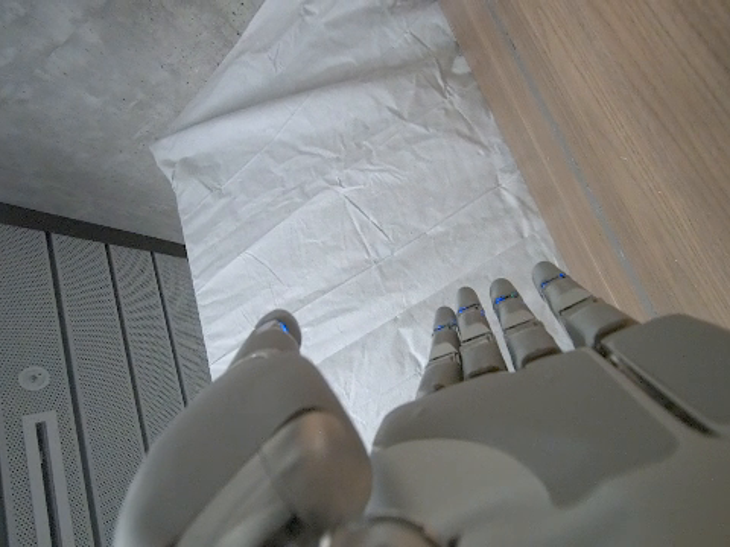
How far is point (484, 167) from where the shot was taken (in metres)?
0.662

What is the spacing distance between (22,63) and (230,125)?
53.4cm

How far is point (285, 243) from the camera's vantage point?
82.0 centimetres

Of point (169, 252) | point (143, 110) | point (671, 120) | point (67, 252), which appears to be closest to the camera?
point (671, 120)

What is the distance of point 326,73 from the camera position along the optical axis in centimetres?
85.1

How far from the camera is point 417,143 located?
0.708 m

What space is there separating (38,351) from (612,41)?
164.7 centimetres

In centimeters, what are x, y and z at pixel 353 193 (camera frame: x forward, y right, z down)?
(75.7, -2.1, -16.0)

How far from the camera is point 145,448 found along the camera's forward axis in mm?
1356

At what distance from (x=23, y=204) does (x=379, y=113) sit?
55.75 inches

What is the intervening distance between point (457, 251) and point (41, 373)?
4.585ft

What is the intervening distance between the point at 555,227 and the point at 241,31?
3.443 ft

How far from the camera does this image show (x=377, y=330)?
69.5 cm

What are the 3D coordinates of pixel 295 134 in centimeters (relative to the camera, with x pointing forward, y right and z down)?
(85.5, -16.2, -30.9)

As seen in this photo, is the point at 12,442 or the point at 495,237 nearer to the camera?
the point at 495,237

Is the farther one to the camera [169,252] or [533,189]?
[169,252]

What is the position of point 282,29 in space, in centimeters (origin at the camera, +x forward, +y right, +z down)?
(94.7, -21.2, -59.1)

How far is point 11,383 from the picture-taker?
1.134m

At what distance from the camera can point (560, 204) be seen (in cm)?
46.3

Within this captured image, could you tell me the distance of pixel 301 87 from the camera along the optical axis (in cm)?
87.1

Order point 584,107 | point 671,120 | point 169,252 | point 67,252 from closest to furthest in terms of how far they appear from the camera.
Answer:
point 671,120, point 584,107, point 67,252, point 169,252

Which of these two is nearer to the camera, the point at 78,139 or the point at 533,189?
the point at 533,189

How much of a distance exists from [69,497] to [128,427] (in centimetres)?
24.8
